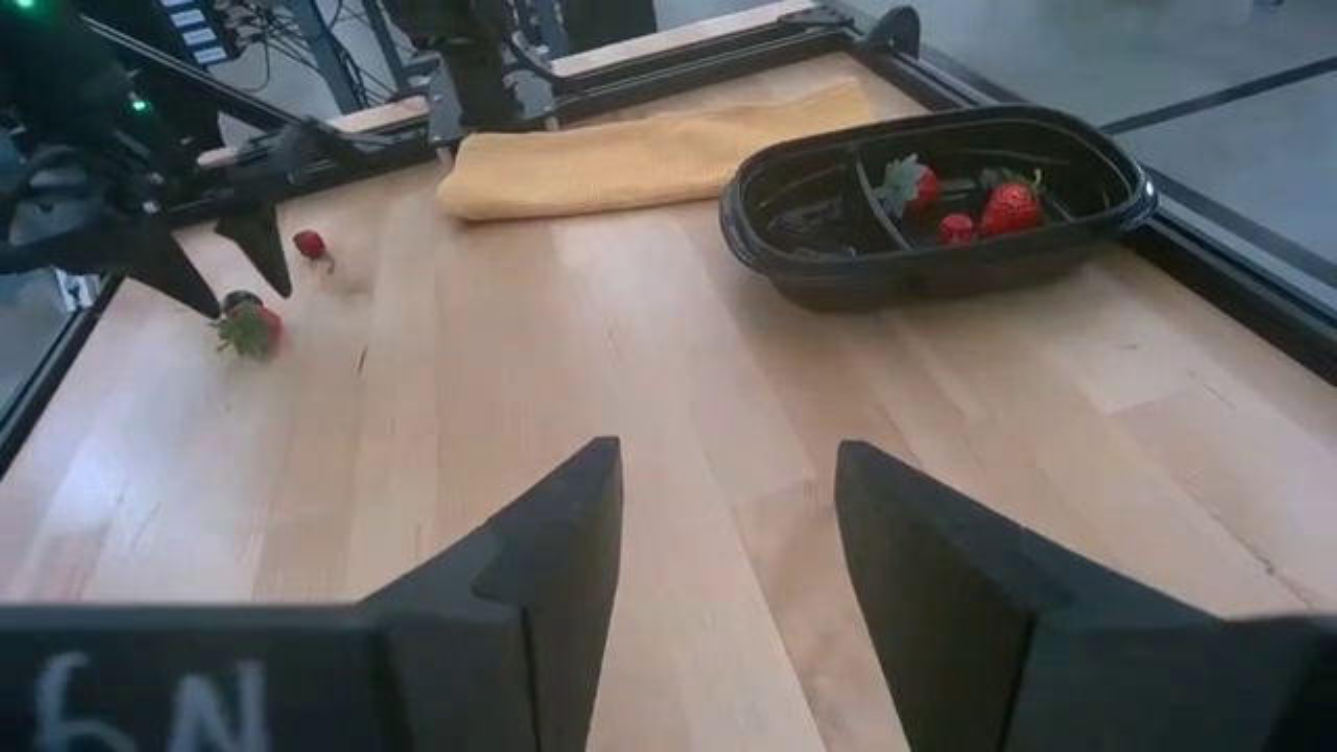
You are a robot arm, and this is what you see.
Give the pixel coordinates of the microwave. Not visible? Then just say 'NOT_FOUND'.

NOT_FOUND

